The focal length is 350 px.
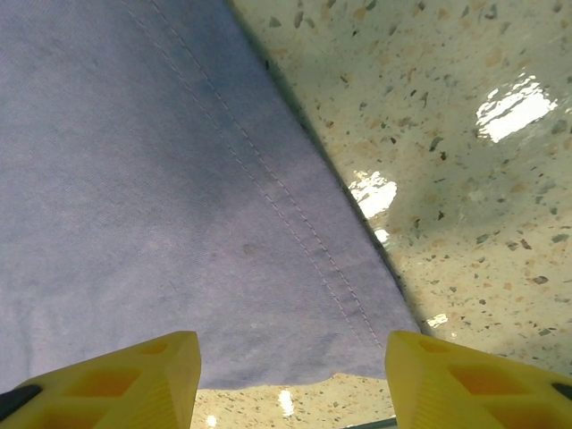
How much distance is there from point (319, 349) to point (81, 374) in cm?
9.7

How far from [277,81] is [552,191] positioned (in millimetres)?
77

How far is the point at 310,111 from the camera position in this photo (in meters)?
0.09

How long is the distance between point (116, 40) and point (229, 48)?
0.03m

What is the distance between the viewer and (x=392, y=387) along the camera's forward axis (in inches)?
3.49

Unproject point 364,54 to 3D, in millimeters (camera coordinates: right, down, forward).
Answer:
(18, -39, 82)

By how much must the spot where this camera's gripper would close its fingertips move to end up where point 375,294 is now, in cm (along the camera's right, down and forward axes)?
(2.9, -0.8, 2.9)

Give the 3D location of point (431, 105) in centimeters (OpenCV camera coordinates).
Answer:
(3.5, -2.7, 8.5)

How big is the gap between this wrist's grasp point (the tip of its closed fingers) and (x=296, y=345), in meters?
0.06

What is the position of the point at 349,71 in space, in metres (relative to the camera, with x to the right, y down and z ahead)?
(0.015, -0.036, 0.085)

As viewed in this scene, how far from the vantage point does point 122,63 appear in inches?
3.78

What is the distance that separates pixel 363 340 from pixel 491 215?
0.224 feet

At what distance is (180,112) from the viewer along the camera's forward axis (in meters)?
0.10

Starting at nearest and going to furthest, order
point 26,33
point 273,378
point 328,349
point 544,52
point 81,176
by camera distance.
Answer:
point 544,52 → point 26,33 → point 81,176 → point 328,349 → point 273,378

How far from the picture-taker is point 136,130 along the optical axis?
0.11 meters

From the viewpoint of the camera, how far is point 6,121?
115 mm

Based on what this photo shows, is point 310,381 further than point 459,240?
Yes

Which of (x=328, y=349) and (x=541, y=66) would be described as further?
(x=328, y=349)

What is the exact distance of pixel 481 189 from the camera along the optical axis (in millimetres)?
94

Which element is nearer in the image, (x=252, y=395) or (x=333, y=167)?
(x=333, y=167)

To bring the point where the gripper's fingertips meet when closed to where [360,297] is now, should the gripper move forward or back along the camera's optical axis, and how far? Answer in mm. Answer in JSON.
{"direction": "forward", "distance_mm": 31}

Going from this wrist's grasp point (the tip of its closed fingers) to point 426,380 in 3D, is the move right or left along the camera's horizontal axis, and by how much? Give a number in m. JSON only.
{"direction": "right", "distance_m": 0.026}

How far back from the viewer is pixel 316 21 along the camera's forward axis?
81 mm

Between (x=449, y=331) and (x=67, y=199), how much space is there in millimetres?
148

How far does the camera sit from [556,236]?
0.10m

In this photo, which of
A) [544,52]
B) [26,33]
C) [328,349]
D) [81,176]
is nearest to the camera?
[544,52]

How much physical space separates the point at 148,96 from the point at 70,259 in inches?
3.51
